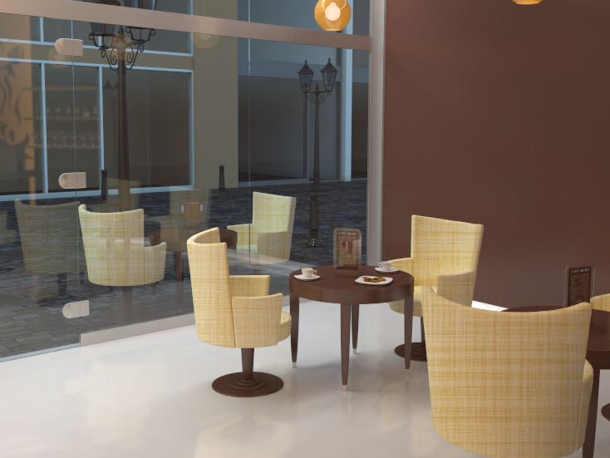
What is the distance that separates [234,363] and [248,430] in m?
1.21

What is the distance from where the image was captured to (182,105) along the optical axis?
20.2 ft

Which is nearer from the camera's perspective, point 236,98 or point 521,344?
point 521,344

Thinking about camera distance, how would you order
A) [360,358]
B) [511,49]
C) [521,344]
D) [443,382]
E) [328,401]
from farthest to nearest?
[511,49], [360,358], [328,401], [443,382], [521,344]

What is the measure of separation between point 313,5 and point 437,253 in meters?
2.74

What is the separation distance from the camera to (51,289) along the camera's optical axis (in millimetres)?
5603

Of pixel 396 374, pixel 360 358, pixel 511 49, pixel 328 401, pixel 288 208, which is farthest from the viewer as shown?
pixel 288 208

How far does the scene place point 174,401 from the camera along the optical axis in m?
4.66

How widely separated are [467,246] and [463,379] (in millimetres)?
2679

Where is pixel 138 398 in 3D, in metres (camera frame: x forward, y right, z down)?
(4.72, -1.05, 1.07)

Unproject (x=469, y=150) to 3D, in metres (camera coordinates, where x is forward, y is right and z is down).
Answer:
(6.84, 1.53, -0.74)

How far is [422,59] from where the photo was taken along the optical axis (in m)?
7.17

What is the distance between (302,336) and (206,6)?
2893 mm

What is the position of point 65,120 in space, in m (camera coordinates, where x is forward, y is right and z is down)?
(5.52, -1.80, -0.82)

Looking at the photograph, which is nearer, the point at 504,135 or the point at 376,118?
the point at 504,135

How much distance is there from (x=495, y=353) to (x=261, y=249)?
4066mm

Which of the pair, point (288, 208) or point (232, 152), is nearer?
point (232, 152)

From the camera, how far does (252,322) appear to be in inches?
180

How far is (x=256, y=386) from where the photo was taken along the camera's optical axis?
4890 mm

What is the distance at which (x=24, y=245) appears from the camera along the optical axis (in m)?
5.43

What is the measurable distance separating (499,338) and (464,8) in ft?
15.0

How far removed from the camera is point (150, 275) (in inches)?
242

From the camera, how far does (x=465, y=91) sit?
6.81 m
